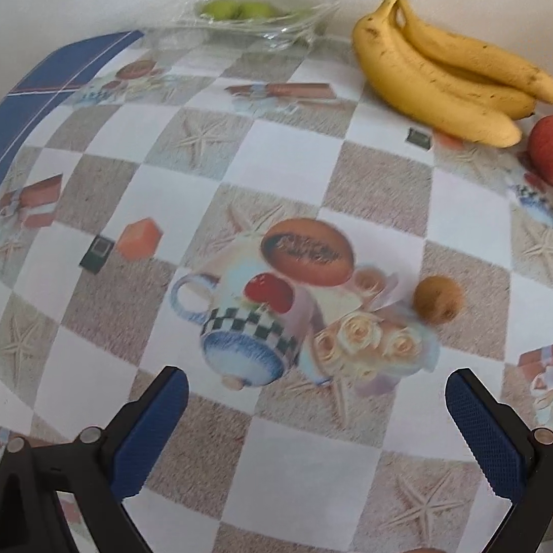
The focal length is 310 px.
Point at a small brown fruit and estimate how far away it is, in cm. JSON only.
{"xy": [436, 297], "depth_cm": 14.6}
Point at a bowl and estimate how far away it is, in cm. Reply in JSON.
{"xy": [304, 15], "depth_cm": 20.4}
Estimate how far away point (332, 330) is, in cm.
15.8
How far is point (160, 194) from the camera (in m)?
0.18
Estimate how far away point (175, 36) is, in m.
0.26
